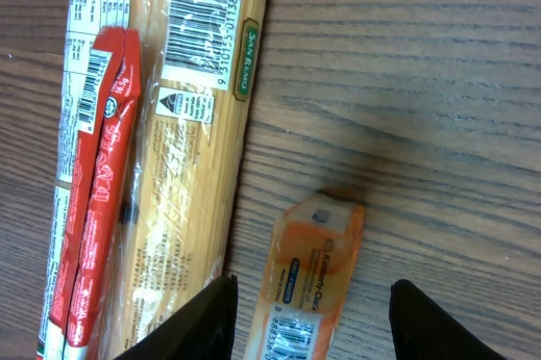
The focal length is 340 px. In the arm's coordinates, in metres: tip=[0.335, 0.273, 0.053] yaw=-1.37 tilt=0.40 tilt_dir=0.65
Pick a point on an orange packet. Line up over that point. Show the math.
Orange packet: pixel (317, 231)
Where the gripper would land: (318, 287)
Offset right in the picture ≈ -0.001 m
Offset up in the picture ≈ 0.016 m
Picture right, in the arm's axes = (cos(yaw), sin(yaw)) = (cos(-1.37), sin(-1.37)) = (0.199, -0.980)
Picture up, in the arm's axes = (-sin(yaw), cos(yaw)) = (0.980, 0.199)
Move = offset right × picture right + offset up × picture up = -0.001 × (0.199, -0.980) + 0.016 × (0.980, 0.199) = (0.015, 0.004) m
New position = tip + move = (0.335, 0.273) + (0.015, 0.004) = (0.350, 0.277) m
Length of the move = √(0.015² + 0.004²) = 0.016 m
Lined up before moving (within 0.02 m)? 0.016 < 0.02, so yes
